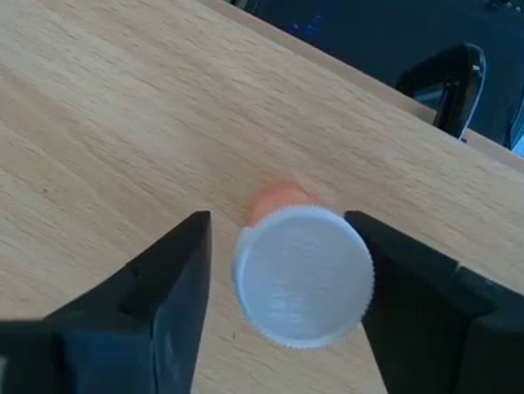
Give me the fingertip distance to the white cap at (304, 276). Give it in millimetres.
I'd put it at 31 millimetres.
